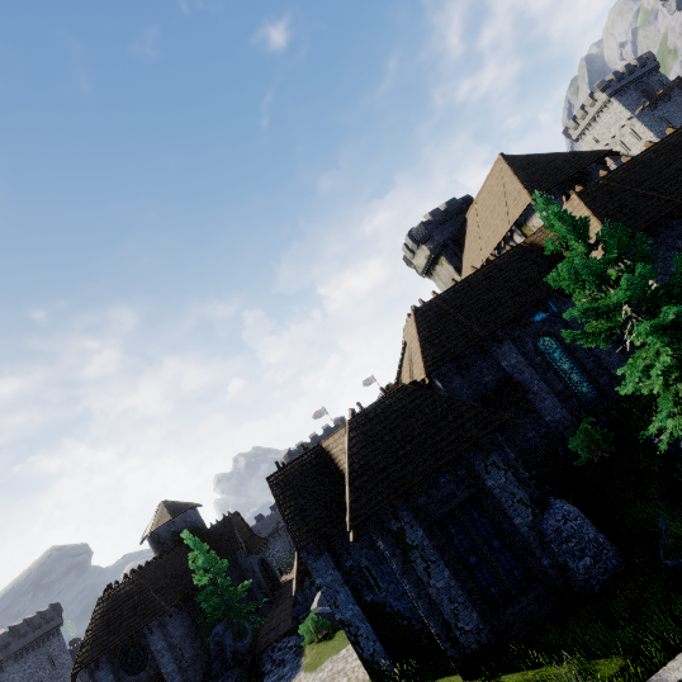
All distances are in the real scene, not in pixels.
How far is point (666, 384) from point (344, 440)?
11708 millimetres

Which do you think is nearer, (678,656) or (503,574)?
(678,656)

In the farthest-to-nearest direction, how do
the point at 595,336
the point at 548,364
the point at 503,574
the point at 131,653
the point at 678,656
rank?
the point at 131,653 > the point at 548,364 > the point at 503,574 > the point at 595,336 > the point at 678,656

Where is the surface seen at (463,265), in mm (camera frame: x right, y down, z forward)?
(12538, -7767, 42629)

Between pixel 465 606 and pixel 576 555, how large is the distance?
4056 mm

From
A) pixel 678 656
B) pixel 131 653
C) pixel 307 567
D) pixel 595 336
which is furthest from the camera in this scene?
pixel 131 653

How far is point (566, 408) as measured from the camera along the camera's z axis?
1881 cm

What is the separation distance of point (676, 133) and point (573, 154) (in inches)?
388

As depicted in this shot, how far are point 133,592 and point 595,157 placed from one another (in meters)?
44.3

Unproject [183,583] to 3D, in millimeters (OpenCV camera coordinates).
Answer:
(-12266, 18828, 30804)

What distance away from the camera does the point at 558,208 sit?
13.2 metres

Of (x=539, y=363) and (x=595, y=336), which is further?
(x=539, y=363)

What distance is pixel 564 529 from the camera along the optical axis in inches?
562

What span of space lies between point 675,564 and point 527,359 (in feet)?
30.8

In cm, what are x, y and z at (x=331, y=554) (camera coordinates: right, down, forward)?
(-43, 898, 1704)

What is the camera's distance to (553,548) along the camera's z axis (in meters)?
14.2

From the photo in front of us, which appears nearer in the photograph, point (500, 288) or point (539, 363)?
point (539, 363)

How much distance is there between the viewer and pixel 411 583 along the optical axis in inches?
556

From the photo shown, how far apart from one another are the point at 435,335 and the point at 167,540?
115ft

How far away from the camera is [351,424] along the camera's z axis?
17.0 m

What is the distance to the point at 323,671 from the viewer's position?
1990 centimetres

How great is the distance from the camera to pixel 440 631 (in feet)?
45.1

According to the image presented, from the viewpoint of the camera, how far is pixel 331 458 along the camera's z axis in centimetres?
1892
